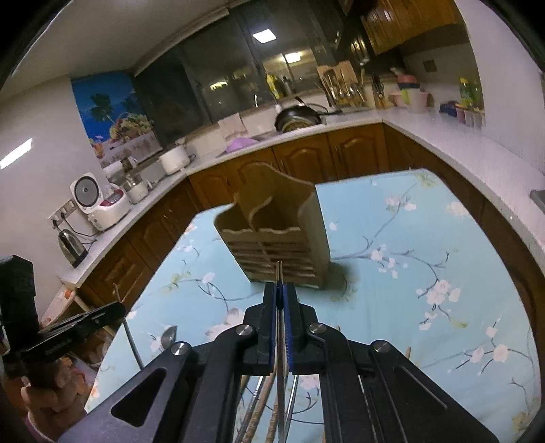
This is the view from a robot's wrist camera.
Input: camera to the point at (257, 413) distance pls
Output: roughly 0.18 m
Input: Tell me how far into the scene the point at (340, 170) sits, measured from the camera.
Output: roughly 1.24 m
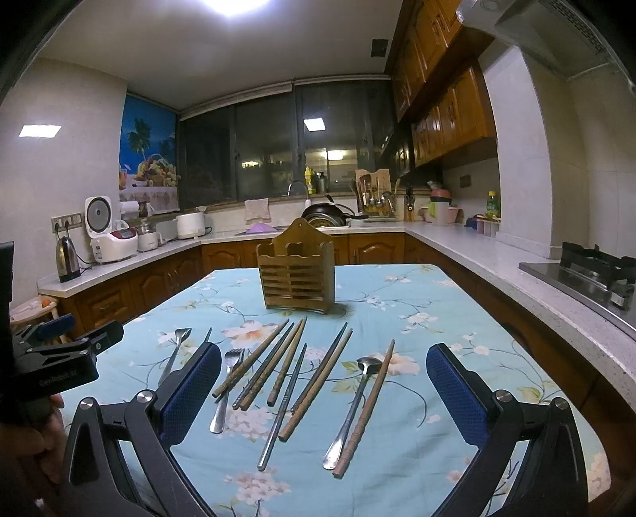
Input: camera to the point at (348, 274) distance pls
Output: roughly 0.71 m
Input: Tell me how far into the scene the point at (354, 357) sits, measured from the camera.
Output: roughly 0.33 m
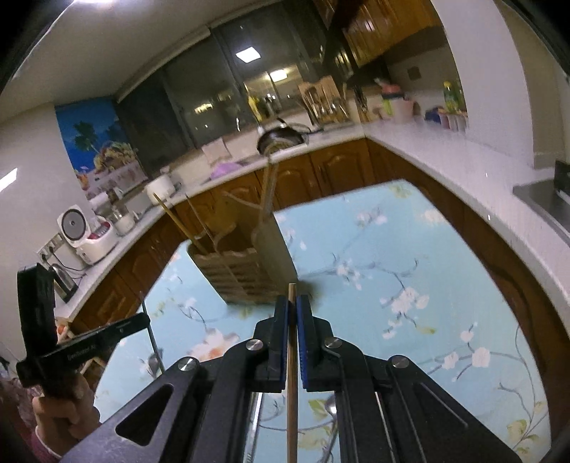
Input: camera to the point at (304, 139) distance pls
Output: roughly 1.34 m
Input: Tell me how far into the scene the point at (243, 245) sits, measured from the camera.
Output: roughly 0.36 m
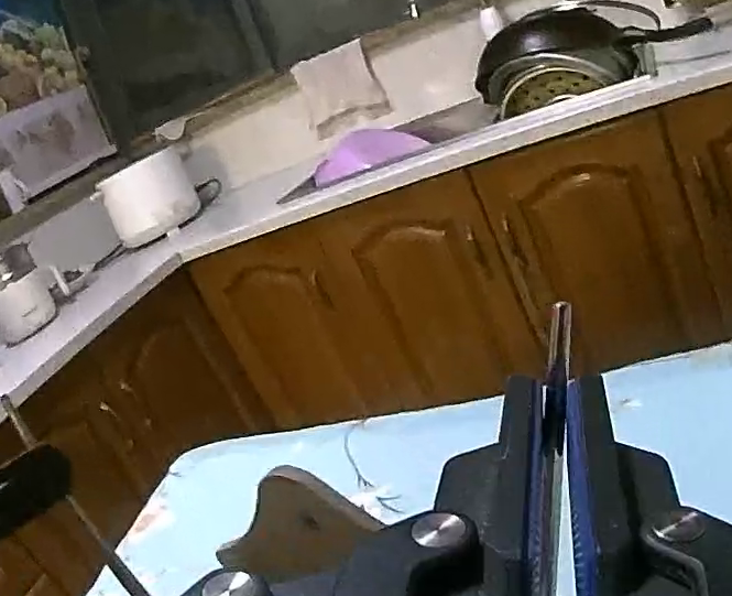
Input: camera to the point at (632, 267) distance pls
Output: roughly 1.14 m
Input: Tell me how far into the scene the point at (97, 314) sits, measured from the camera.
Output: roughly 1.29 m
